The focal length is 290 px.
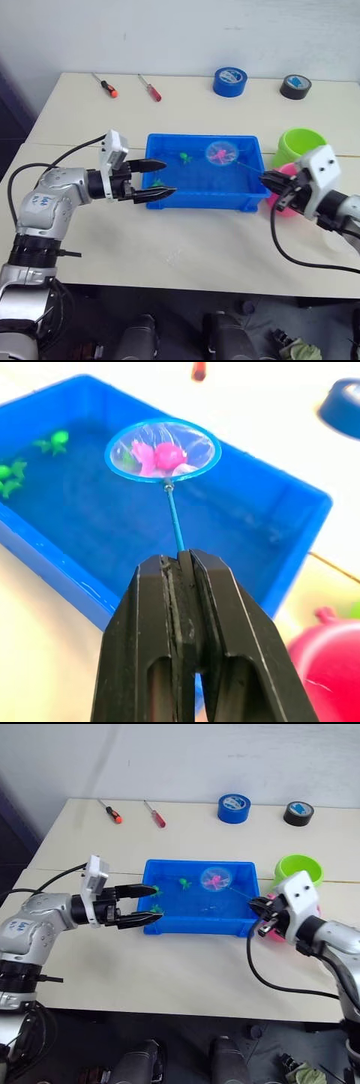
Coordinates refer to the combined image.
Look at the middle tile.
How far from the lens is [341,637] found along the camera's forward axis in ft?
0.593

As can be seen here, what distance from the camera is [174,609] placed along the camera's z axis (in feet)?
0.214

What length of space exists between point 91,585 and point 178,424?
13.1cm

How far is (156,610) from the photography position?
0.062 m

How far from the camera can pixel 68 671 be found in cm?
21.0

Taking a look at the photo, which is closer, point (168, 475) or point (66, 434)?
point (168, 475)

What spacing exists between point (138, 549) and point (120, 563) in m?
0.022

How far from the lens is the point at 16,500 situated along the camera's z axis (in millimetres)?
274

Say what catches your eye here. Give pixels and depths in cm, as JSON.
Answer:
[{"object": "pink fish", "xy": [159, 456], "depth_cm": 18.7}]

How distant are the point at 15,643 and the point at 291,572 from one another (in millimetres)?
213

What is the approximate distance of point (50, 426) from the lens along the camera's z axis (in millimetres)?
321

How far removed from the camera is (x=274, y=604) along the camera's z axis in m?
0.193

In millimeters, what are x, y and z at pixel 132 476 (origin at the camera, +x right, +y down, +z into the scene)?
(-31, -43, 191)

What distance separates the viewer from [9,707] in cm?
19.2

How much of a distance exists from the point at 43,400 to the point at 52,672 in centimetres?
26.9

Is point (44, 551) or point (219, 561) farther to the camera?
point (44, 551)

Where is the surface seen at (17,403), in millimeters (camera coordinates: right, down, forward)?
(-161, -138, 277)

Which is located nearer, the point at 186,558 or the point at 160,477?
the point at 186,558
